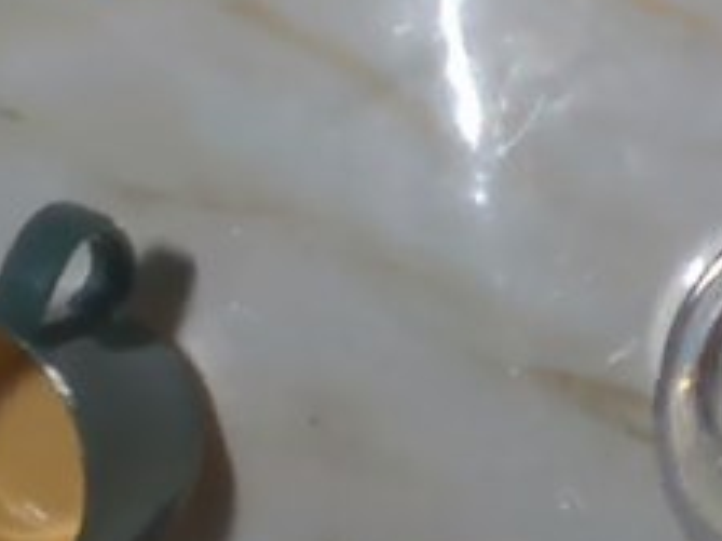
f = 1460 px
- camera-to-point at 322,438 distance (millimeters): 425
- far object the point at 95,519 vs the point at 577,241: point at 577,241
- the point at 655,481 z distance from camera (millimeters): 410
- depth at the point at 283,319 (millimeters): 427
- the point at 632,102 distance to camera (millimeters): 410
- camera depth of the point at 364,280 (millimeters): 423
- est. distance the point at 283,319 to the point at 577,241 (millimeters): 88
